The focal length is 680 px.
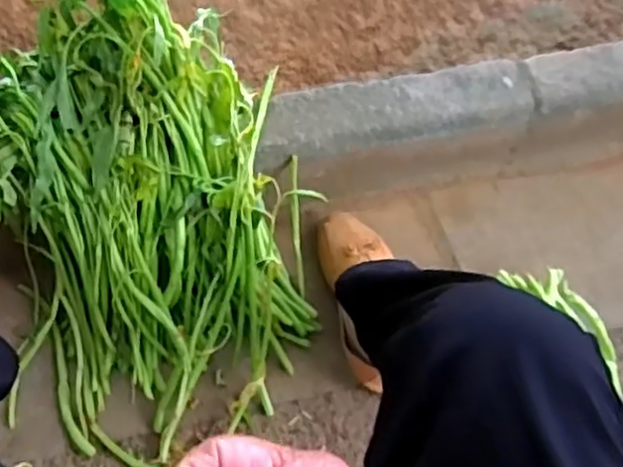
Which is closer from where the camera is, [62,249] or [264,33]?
[62,249]

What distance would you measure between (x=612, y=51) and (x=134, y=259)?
26.23 inches

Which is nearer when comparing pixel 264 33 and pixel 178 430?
pixel 178 430

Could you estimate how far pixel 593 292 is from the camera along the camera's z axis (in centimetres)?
93.0

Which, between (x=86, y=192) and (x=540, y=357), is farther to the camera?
(x=86, y=192)

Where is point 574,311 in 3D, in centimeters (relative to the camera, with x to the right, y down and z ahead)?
(29.8, 8.8, 83.6)

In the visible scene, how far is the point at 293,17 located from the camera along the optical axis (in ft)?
3.20

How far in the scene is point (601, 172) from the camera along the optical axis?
3.352 ft

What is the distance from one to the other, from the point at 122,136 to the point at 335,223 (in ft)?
0.99

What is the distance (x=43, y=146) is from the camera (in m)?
0.69

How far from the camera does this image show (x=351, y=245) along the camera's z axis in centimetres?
84.6

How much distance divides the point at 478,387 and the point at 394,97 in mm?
522

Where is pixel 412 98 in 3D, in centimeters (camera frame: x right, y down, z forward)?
(12.1, -16.7, 85.4)

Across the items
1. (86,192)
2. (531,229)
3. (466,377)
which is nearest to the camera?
(466,377)

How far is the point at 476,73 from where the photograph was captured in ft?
2.89

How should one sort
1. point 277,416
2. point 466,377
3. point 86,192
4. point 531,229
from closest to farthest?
point 466,377 → point 86,192 → point 277,416 → point 531,229

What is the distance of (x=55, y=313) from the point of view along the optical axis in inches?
30.28

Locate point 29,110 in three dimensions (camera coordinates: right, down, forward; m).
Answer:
(-0.305, -0.133, 0.700)

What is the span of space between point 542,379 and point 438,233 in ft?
1.79

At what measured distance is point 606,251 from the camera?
0.96m

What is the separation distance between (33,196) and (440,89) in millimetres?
507

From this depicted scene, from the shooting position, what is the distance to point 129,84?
682 millimetres

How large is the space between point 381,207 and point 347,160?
0.453ft
